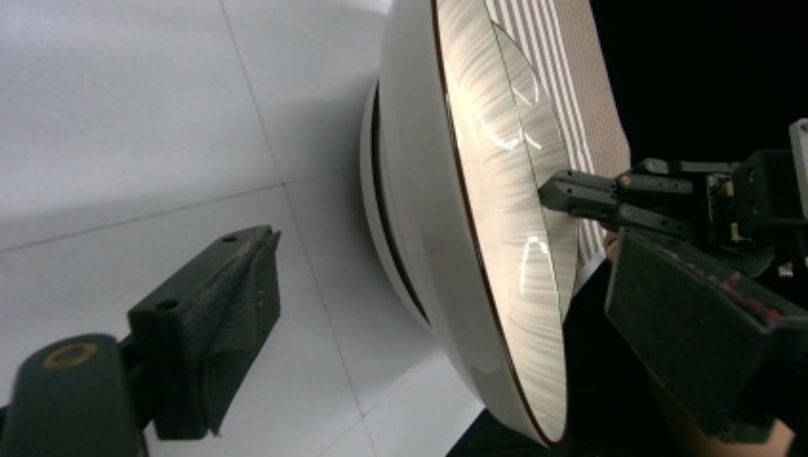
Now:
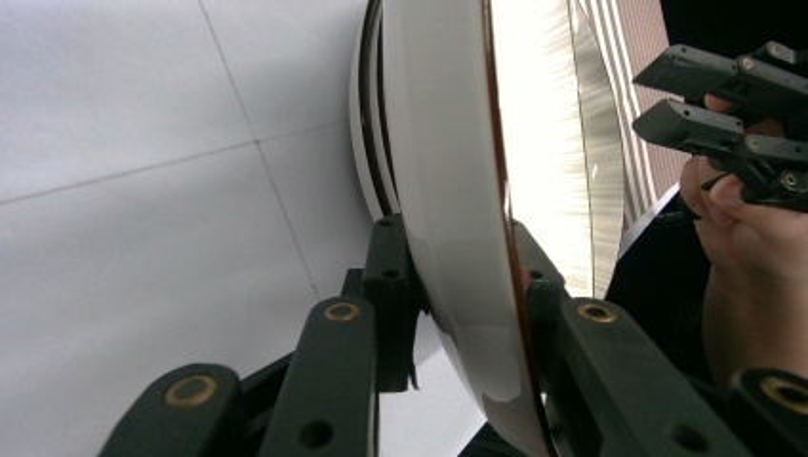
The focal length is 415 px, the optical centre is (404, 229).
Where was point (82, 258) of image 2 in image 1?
[150, 275]
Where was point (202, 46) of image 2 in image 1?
[245, 106]
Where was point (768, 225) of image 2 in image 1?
hidden
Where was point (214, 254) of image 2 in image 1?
hidden
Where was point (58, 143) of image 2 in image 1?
[137, 182]
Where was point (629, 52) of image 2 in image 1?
[581, 111]
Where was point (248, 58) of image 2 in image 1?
[279, 115]
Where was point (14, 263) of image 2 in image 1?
[102, 278]
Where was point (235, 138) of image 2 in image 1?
[267, 180]
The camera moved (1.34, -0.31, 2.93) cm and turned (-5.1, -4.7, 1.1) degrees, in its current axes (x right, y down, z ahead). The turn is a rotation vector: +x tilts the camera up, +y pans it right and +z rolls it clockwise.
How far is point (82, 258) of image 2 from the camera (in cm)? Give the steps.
In image 1: (150, 275)
Lens distortion: small
With the camera's turn undone = (150, 275) rotated by (5.1, 4.7, -1.1) degrees = (197, 241)
Disparity in x = 197 - 82 = 115 px
Pixels from centre = 197 - 404 = -207 px
Depth = (focal length * move right - pixels from centre * move ahead) / disparity = (415 * 1.34 - (-207) * 2.93) / 115 = (556.1 - (-606.51)) / 115 = 1162.61 / 115 = 10.1 cm
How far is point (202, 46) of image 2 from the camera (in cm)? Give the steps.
In image 1: (245, 106)
Lens distortion: small
With the camera's turn undone = (245, 106) rotated by (5.1, 4.7, -1.1) degrees = (276, 72)
Disparity in x = 276 - 202 = 74 px
Pixels from centre = 276 - 404 = -128 px
Depth = (focal length * move right - pixels from centre * move ahead) / disparity = (415 * 1.34 - (-128) * 2.93) / 74 = (556.1 - (-375.04)) / 74 = 931.14 / 74 = 12.6 cm
